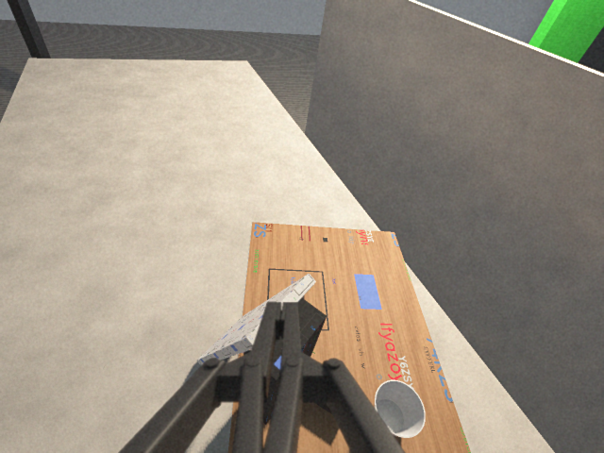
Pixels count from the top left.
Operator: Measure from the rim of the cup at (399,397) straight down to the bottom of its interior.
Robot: 3.4 cm
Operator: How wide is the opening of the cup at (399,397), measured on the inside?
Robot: 5.1 cm
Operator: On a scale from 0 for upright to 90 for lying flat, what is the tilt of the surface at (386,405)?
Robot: 89°
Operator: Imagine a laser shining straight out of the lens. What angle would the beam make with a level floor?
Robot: 44°
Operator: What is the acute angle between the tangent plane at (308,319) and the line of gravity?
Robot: 90°
